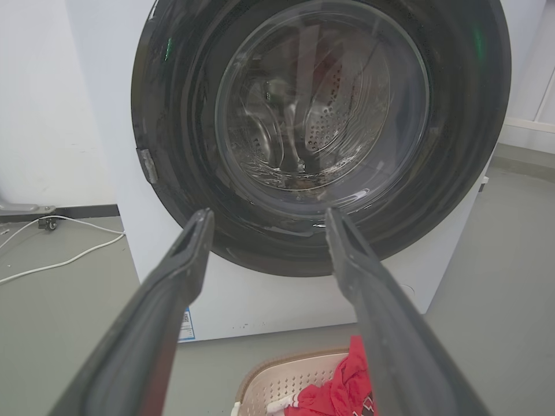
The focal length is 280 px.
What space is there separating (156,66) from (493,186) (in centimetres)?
151.7

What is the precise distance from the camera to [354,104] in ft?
1.44

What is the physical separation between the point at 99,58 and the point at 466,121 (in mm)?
486

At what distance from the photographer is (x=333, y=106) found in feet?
1.43

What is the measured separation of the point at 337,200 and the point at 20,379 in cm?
76.3

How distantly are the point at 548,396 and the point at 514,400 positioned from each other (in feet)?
0.25

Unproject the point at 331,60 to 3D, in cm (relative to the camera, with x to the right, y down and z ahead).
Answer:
(7.6, -20.7, 39.2)

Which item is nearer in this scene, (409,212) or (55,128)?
(409,212)

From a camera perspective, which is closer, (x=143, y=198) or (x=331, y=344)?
(x=143, y=198)

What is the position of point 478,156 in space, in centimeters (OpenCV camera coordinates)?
(29.9, -7.7, 41.6)

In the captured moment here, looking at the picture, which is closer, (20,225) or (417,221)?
(417,221)

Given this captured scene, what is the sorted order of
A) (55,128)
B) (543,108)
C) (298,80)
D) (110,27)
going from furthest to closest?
(543,108) → (55,128) → (298,80) → (110,27)

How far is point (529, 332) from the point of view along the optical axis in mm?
662

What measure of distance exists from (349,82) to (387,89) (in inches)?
2.35

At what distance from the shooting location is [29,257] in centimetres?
91.6

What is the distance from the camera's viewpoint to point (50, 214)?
42.04 inches

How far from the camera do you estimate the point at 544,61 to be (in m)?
1.39

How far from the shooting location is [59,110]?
900 mm

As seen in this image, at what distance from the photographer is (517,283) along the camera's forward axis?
79.8 cm

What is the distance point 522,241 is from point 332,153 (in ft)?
3.00

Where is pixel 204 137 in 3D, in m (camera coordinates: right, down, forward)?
(-0.099, -0.096, 0.382)

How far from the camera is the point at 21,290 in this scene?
79.8 cm

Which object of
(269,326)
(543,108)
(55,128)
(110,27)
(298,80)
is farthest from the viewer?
(543,108)
